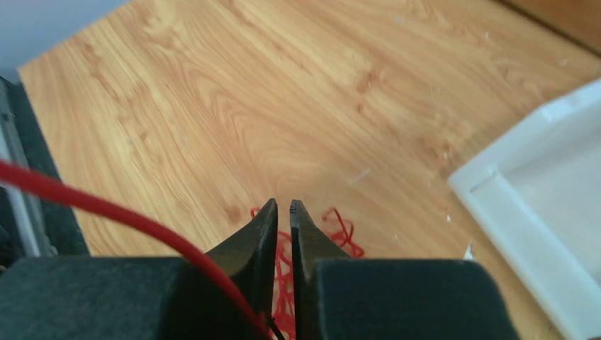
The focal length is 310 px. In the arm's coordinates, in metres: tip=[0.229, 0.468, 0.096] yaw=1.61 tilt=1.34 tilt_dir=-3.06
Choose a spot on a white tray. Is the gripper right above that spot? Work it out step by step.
White tray: pixel (526, 187)
Spot straight below the gripper: (308, 246)
Offset right in the image: about 0.158 m
Offset up in the image: about 0.036 m
Image right, in the arm's axes = (cos(yaw), sin(yaw)) = (cos(1.61), sin(1.61)) = (-0.039, 0.999)
Image up, in the arm's axes = (-sin(yaw), cos(yaw)) = (-0.999, -0.039)
Move = offset right * image right + offset up * image up = 0.158 * (-0.039, 0.999) + 0.036 * (-0.999, -0.039) = (-0.042, 0.156) m
Target = tip + move = (0.229, 0.468) + (-0.042, 0.156) = (0.187, 0.624) m
Length of the move = sqrt((-0.042)^2 + 0.156^2) = 0.162 m
Lined up (within 0.02 m)? 0.162 >= 0.02, so no
